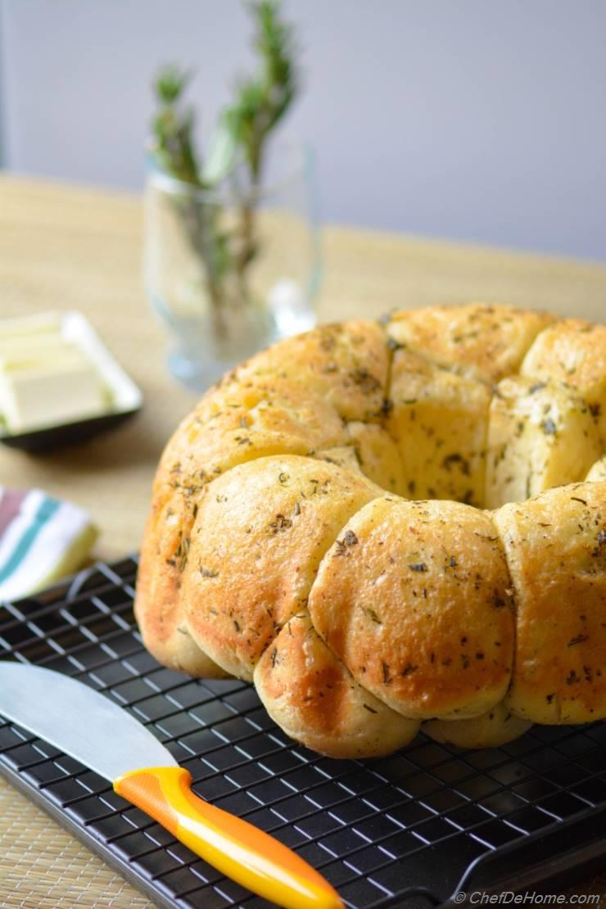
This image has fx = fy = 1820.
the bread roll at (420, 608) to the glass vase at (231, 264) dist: 341 millimeters.
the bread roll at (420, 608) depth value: 490 millimeters.
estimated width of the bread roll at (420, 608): 63 millimeters.
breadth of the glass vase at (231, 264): 81 millimeters.
